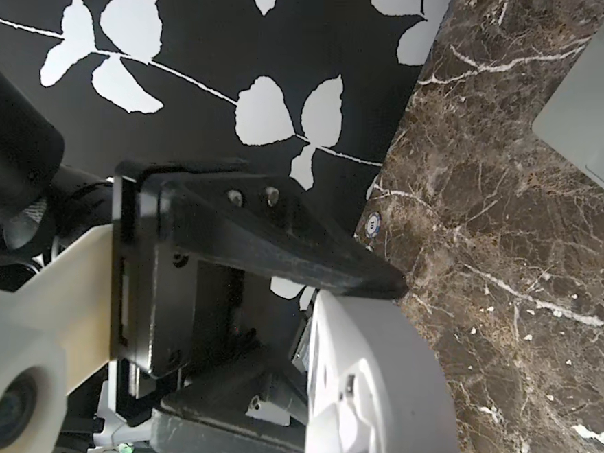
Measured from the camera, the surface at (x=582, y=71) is 43.4 centimeters away.
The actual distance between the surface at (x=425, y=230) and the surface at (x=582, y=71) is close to 24.2 centimeters.
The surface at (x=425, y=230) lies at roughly 60.0 centimeters from the camera.
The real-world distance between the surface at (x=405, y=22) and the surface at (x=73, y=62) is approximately 47.6 centimeters.
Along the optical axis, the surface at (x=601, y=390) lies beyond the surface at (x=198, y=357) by 16.8 centimeters.
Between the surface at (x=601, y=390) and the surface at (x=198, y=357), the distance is 33.4 centimeters.
